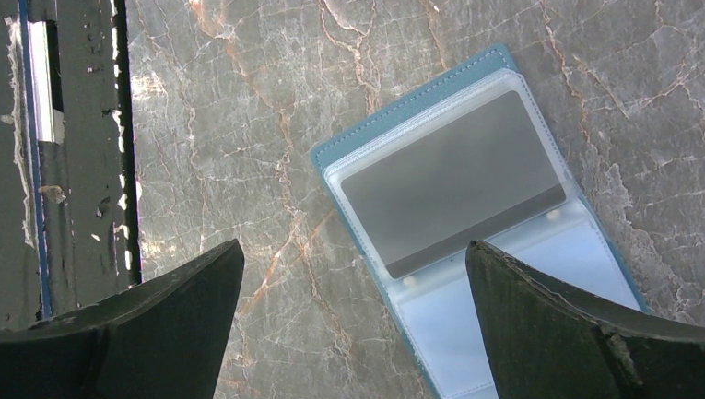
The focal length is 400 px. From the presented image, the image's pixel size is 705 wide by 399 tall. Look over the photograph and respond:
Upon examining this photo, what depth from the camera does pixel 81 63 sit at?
9.08 inches

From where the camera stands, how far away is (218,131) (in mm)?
215

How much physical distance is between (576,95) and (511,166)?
4.5 centimetres

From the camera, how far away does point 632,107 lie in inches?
6.72

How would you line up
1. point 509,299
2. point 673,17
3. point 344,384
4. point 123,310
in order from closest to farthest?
point 123,310 < point 509,299 < point 673,17 < point 344,384

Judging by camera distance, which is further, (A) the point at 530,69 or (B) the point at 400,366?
(B) the point at 400,366

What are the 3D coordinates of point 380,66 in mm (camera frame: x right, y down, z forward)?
(14, -64, 194)

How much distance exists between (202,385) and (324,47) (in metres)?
0.158

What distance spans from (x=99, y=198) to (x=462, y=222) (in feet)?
0.675

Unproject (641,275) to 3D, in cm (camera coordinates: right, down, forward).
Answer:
(12.9, 3.4, 17.4)

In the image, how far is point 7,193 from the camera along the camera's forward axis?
24.3 centimetres

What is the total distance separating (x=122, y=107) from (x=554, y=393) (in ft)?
0.801

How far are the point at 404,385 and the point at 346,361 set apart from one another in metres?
0.031

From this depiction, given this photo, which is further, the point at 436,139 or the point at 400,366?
the point at 400,366

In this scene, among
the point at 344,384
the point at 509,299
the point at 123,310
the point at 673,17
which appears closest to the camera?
the point at 123,310

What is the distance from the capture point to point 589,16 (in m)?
0.173

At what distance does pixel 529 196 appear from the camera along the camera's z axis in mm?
171

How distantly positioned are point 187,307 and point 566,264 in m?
0.152

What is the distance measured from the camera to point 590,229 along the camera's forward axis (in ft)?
0.552

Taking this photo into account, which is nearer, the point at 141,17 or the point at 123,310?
the point at 123,310

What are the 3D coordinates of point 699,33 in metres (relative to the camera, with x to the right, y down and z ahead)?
(0.145, -0.069, 0.164)

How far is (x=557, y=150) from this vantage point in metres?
0.168

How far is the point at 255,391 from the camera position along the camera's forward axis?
0.220m
